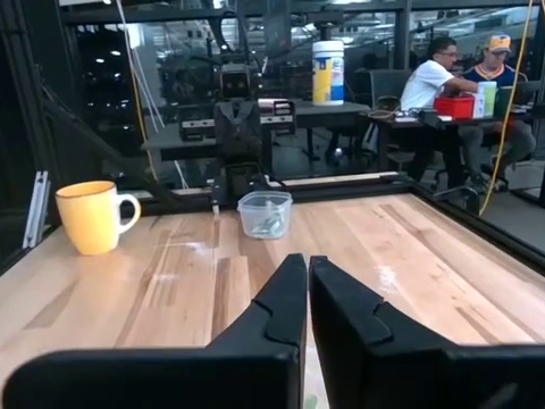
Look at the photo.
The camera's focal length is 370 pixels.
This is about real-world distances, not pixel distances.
- What's the spatial distance between point (119, 317) and point (443, 210)? No need to be exact.
- 0.57 m.
- farther from camera: point (101, 215) or point (451, 295)?
- Point (101, 215).
- Point (382, 143) closer than 1 m to the lens? Yes or no?
- No.
